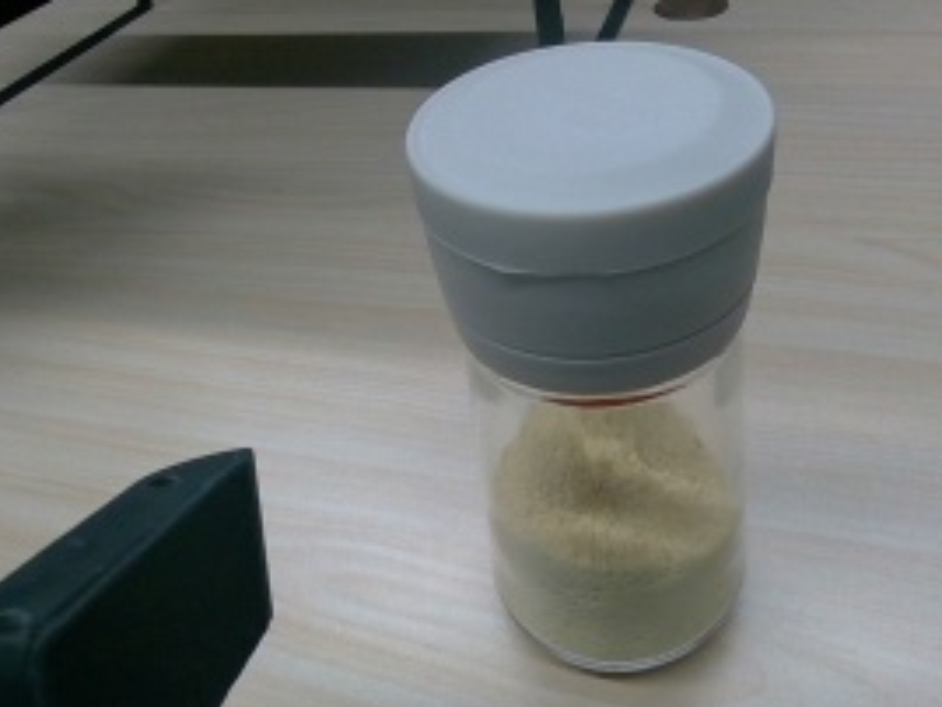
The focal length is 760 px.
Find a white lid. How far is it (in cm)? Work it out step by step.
Pixel: (590, 152)
Endpoints: (425, 217), (761, 217)
Apparent span = 761 - 425 = 336 px
True span ≈ 4.9 cm
Distance from the camera = focal length × true span / apparent span = 760 × 4.9 / 336 = 11.1 cm
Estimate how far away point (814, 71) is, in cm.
41.0
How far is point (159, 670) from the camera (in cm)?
6.9
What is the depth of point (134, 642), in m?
0.065
